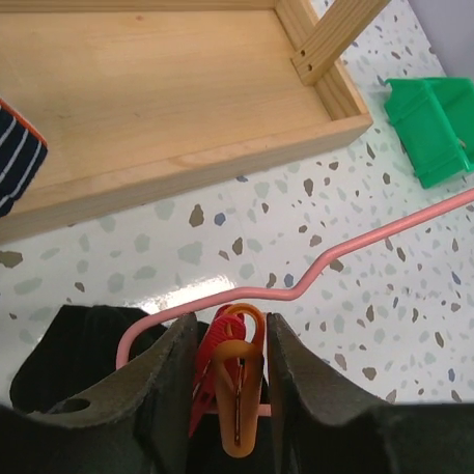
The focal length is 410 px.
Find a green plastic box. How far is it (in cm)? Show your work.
Position in the image: (441, 119)
Endpoints: (420, 78), (466, 171)
Apparent size = sqrt((466 - 420)^2 + (171 - 78)^2) = 104 px
Physical size: about 14.4 cm
Depth = focal length * physical size / apparent size = 410 * 14.4 / 104 = 56.8 cm
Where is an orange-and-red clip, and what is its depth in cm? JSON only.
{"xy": [228, 362], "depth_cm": 14.0}
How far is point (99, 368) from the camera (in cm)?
31.8
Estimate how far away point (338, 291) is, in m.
0.472
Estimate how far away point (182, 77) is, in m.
0.460
